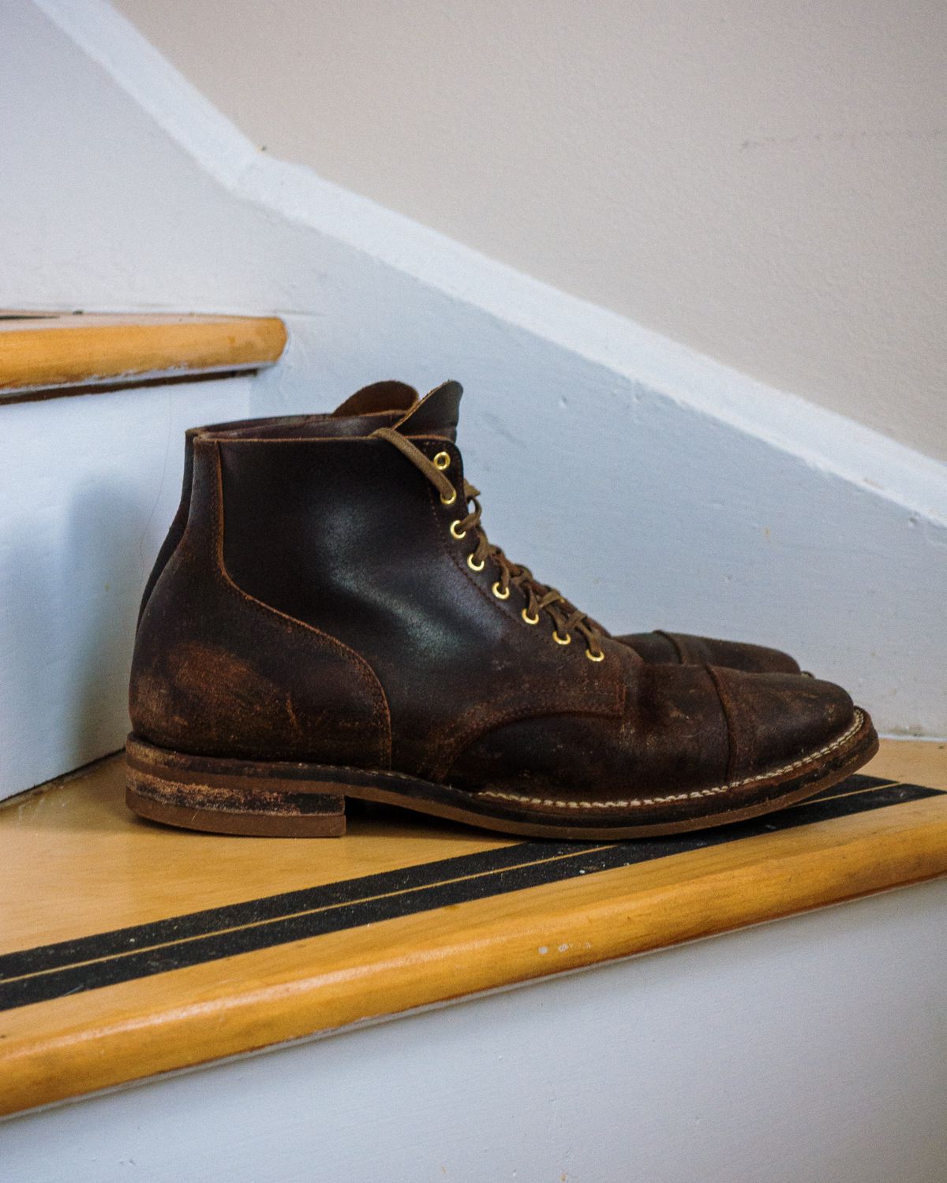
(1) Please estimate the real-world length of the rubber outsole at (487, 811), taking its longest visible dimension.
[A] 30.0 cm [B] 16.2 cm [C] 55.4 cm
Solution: A
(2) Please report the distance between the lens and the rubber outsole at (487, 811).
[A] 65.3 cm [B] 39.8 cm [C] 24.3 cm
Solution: A
